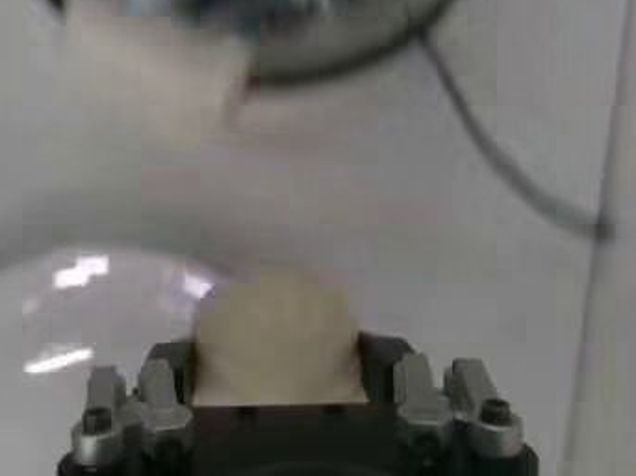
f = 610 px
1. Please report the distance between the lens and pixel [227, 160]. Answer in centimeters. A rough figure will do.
47cm
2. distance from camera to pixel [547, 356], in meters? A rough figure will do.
0.50m
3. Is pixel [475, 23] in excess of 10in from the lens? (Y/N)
Y
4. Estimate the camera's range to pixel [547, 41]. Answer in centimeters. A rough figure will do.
52cm
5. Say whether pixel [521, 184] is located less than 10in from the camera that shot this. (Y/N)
N
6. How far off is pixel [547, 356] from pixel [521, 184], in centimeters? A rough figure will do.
14cm
